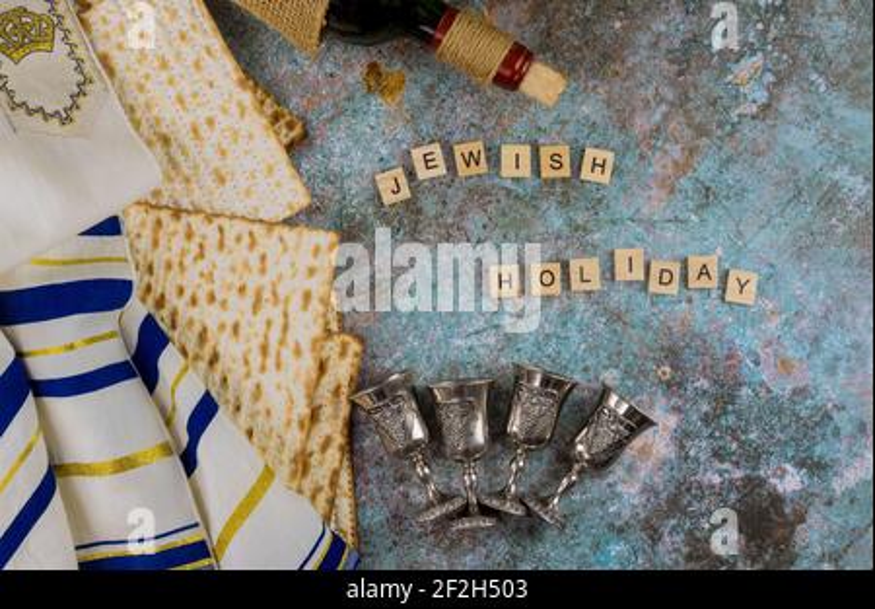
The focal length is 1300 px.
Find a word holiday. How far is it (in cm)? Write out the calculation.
Pixel: (625, 273)
Opposite edges: (490, 277), (757, 277)
Span in the image = 757 - 490 = 267 px
Actual span ~ 16.6 cm
Distance = focal length * actual span / span in the image = 1300 * 16.6 / 267 = 80.8 cm
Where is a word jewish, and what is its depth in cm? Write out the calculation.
Pixel: (508, 166)
Opposite edges: (376, 176), (613, 158)
Span in the image = sqrt((613 - 376)**2 + (176 - 158)**2) = 238 px
Actual span ~ 14.7 cm
Distance = focal length * actual span / span in the image = 1300 * 14.7 / 238 = 80.3 cm
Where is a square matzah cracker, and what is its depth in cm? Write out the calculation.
Pixel: (242, 314)
Opposite edges: (185, 213), (306, 448)
Span in the image = sqrt((306 - 185)**2 + (448 - 213)**2) = 264 px
Actual span ~ 16.5 cm
Distance = focal length * actual span / span in the image = 1300 * 16.5 / 264 = 81.2 cm
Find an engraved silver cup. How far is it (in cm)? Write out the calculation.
Pixel: (407, 436)
Opposite edges: (380, 384), (444, 516)
Span in the image = sqrt((444 - 380)**2 + (516 - 384)**2) = 147 px
Actual span ~ 8.9 cm
Distance = focal length * actual span / span in the image = 1300 * 8.9 / 147 = 78.7 cm
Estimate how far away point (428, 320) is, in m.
0.819
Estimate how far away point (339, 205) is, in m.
0.813
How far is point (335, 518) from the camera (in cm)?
82.3
